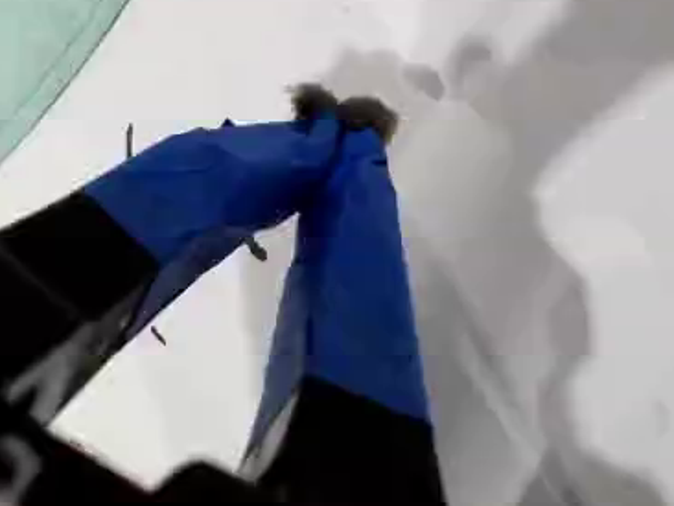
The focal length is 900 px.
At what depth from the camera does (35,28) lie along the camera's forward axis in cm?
23.9

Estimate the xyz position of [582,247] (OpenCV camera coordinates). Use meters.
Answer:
(0.047, -0.001, 0.175)

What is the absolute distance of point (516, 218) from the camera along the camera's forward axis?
181mm

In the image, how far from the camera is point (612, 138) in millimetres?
169

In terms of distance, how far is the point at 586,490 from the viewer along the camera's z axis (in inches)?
7.21

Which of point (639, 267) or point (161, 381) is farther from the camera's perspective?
point (161, 381)

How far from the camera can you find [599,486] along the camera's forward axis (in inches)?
7.15

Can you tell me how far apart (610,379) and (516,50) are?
0.066 metres

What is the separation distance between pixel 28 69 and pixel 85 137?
0.089 ft

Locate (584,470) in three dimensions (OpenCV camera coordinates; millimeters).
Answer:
(48, 42, 183)

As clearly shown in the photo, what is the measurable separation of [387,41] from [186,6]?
0.182 ft

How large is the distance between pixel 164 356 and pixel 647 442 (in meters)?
0.117

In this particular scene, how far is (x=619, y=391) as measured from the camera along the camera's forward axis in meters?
0.176

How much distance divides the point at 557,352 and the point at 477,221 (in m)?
0.030

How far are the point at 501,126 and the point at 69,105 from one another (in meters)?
0.121

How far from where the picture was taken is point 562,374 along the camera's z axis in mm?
182

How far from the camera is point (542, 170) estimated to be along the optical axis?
177 millimetres

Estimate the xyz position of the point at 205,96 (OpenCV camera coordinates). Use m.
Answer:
(-0.032, -0.038, 0.215)

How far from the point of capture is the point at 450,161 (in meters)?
0.186
